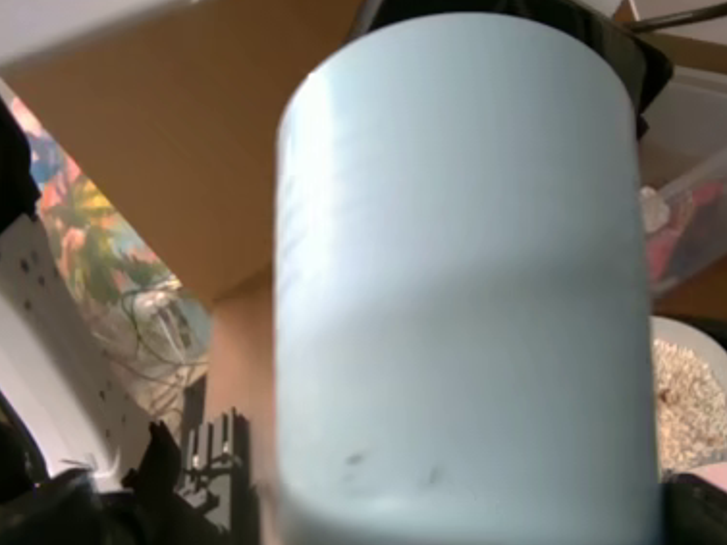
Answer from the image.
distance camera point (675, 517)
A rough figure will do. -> About 9cm from the camera.
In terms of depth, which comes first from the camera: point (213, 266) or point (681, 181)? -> Point (681, 181) is closer.
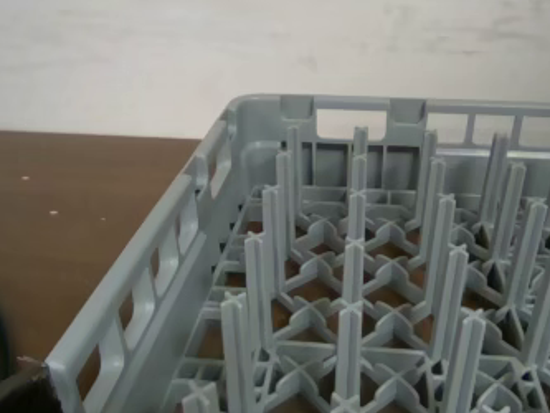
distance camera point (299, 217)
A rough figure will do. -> About 44cm from the camera.
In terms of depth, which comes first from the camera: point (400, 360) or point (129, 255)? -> Point (129, 255) is closer.
